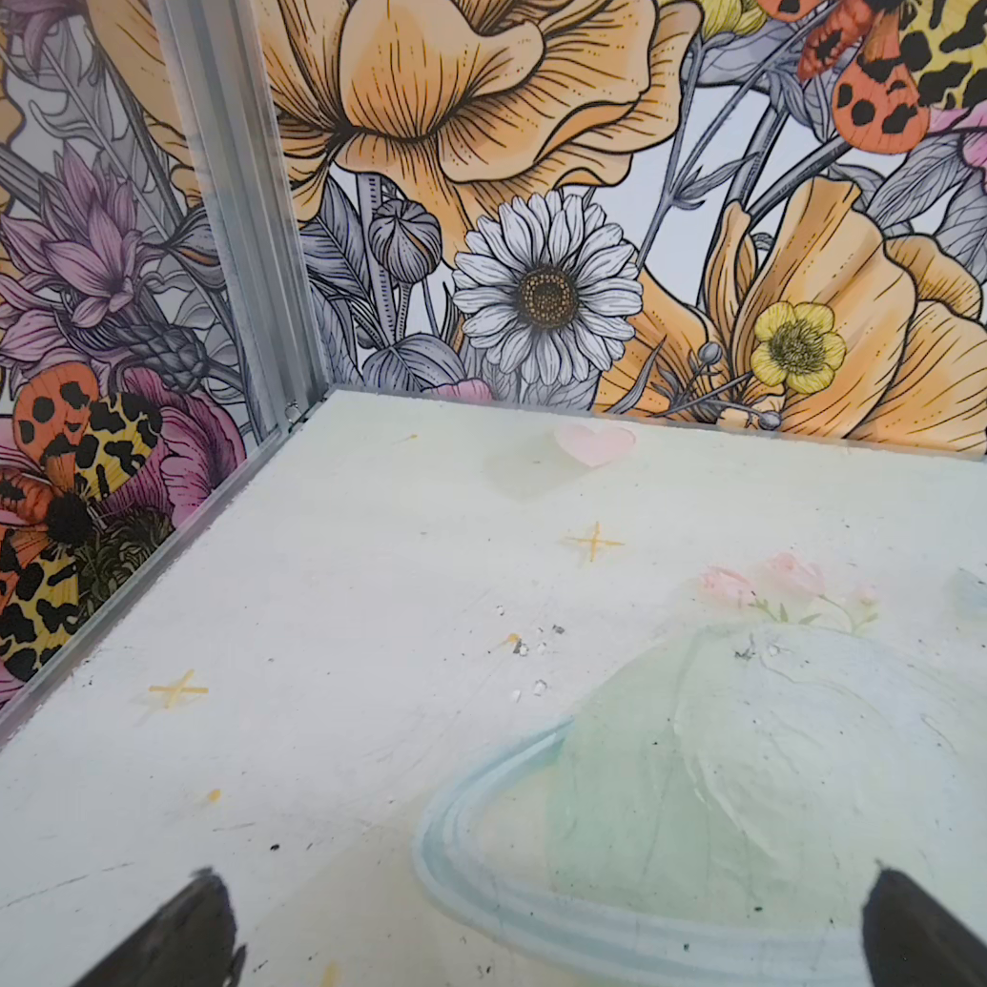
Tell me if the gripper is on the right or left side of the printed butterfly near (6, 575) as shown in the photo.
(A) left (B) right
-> B
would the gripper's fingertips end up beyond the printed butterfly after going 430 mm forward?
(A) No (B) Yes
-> B
